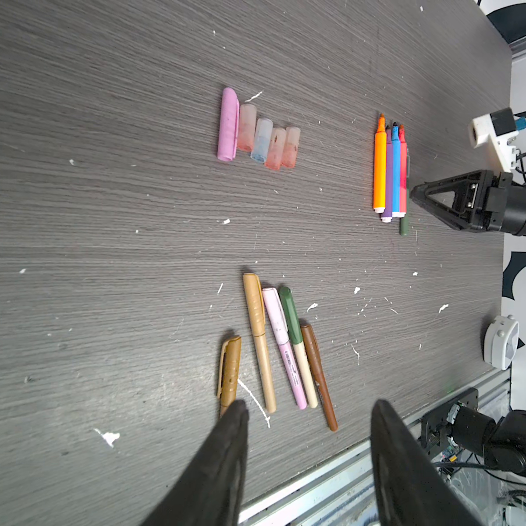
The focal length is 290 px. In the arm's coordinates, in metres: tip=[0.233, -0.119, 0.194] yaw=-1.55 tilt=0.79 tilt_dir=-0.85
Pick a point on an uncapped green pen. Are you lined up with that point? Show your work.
Uncapped green pen: pixel (404, 225)
Spot straight below the gripper: (163, 319)
Gap right in the image ~ 0.332 m
Gap up in the image ~ 0.091 m
Image right, in the arm's axes = (cos(yaw), sin(yaw)) = (cos(-1.55), sin(-1.55)) = (0.021, -1.000)
Image up, in the arm's axes = (-sin(yaw), cos(yaw)) = (1.000, 0.021)
Move = gap right * image right + gap up * image up = 0.332 * (0.021, -1.000) + 0.091 * (1.000, 0.021) = (0.098, -0.330) m
New position = tip + move = (0.233, -0.119) + (0.098, -0.330) = (0.331, -0.449) m
Length of the move = sqrt(0.098**2 + (-0.330)**2) = 0.344 m
Lined up (within 0.02 m)? 0.344 >= 0.02, so no
